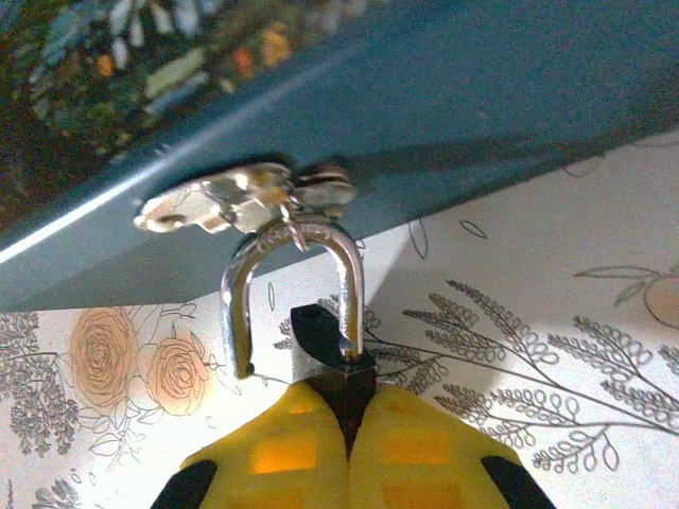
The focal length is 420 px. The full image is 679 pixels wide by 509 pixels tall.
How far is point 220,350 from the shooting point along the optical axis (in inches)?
5.23

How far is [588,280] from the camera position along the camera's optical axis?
0.089 meters

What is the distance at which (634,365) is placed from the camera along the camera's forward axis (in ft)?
0.277

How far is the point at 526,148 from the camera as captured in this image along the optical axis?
7.8 cm

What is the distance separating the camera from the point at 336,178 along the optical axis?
69 mm

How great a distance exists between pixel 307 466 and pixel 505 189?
7.4cm

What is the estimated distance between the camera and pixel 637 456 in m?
0.083

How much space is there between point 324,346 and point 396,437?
27mm

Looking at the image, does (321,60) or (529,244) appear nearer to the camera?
(321,60)

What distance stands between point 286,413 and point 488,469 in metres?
0.037

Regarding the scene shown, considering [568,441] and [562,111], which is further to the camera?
[568,441]

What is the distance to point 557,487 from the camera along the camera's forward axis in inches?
3.50

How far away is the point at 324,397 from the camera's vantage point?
8.7 cm

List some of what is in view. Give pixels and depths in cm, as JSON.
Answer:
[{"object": "single padlock", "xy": [319, 335], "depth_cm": 9.5}]

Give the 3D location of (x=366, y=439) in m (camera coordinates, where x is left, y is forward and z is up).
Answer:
(-0.004, 0.069, -0.031)

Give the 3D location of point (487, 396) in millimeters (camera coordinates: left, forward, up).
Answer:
(-34, 97, -33)

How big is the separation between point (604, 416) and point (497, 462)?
0.040 metres

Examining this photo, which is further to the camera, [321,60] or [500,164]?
[500,164]
